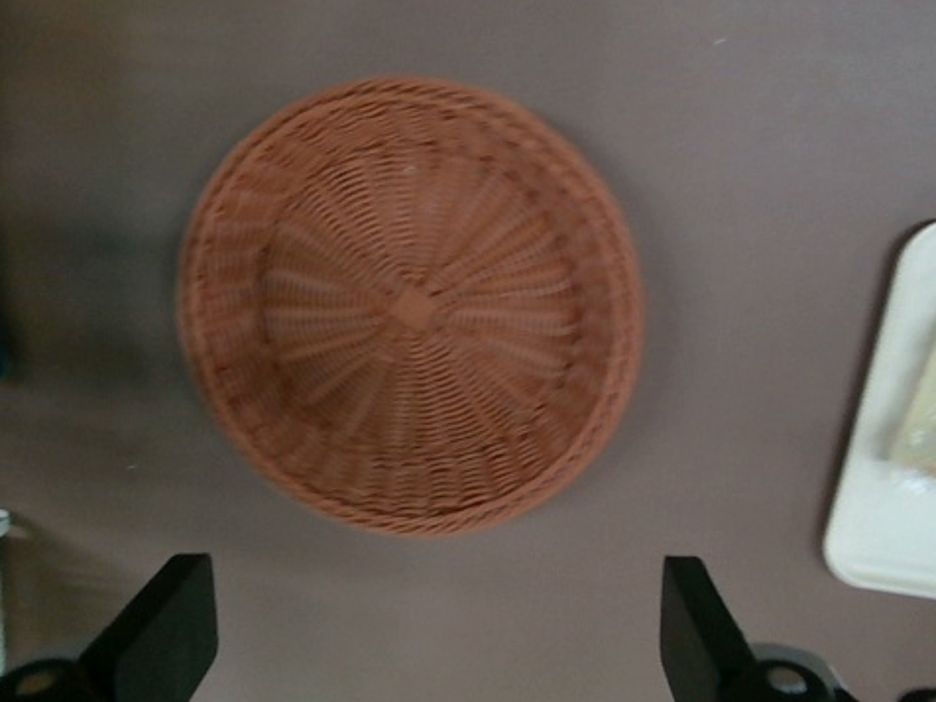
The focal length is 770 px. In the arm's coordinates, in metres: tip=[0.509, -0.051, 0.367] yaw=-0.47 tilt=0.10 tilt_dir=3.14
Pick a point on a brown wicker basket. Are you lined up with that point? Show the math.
Brown wicker basket: pixel (413, 303)
Where the gripper would land: (526, 291)
Offset right in the image ≈ -0.075 m
Offset up in the image ≈ -0.009 m
Image right, in the arm's axes = (cos(yaw), sin(yaw)) = (cos(-0.47), sin(-0.47)) = (0.892, -0.453)
Image up, in the arm's axes = (-sin(yaw), cos(yaw)) = (0.453, 0.892)
Move = offset right * image right + offset up * image up = -0.075 * (0.892, -0.453) + (-0.009) * (0.453, 0.892) = (-0.071, 0.026) m
Target = tip + move = (0.509, -0.051) + (-0.071, 0.026) = (0.438, -0.025) m
Distance to move = sqrt((-0.071)^2 + 0.026^2) = 0.076 m
Lined up (within 0.02 m)? 0.076 >= 0.02, so no
